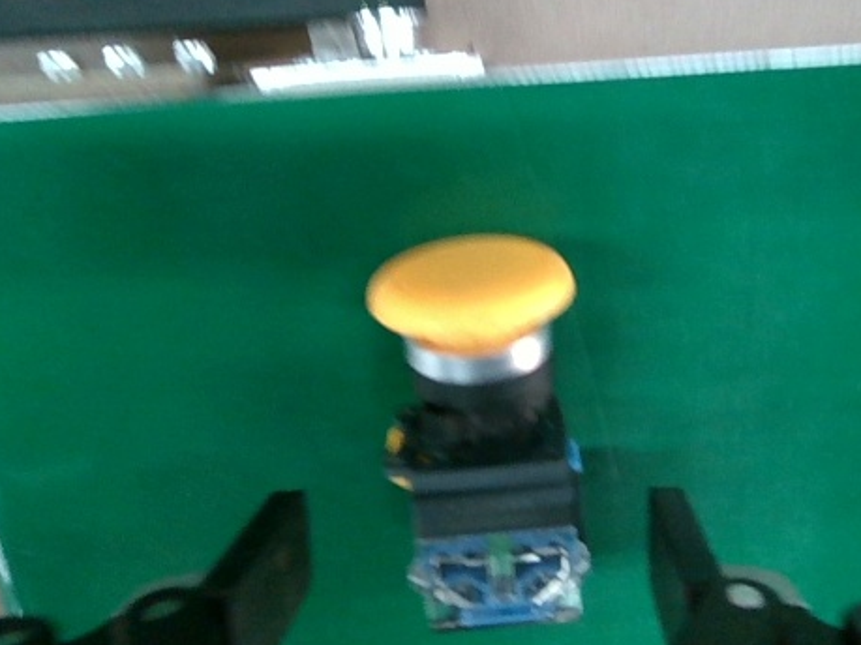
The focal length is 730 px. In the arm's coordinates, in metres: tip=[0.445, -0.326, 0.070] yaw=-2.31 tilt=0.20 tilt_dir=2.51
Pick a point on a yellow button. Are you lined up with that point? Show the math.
Yellow button: pixel (468, 295)
Going straight down, the gripper lands at: (479, 517)
Offset right in the image ~ 0.000 m
Offset up in the image ~ 0.057 m
Image right, in the arm's axes = (cos(yaw), sin(yaw)) = (cos(-2.31), sin(-2.31)) = (-0.674, -0.739)
Image up, in the arm's axes = (-sin(yaw), cos(yaw)) = (0.739, -0.674)
Move = offset right * image right + offset up * image up = 0.000 * (-0.674, -0.739) + 0.057 * (0.739, -0.674) = (0.042, -0.038) m
Target = tip + move = (0.445, -0.326) + (0.042, -0.038) = (0.487, -0.364) m
Length of the move = sqrt(0.042**2 + (-0.038)**2) = 0.057 m
Lined up (within 0.02 m)? 0.057 >= 0.02, so no
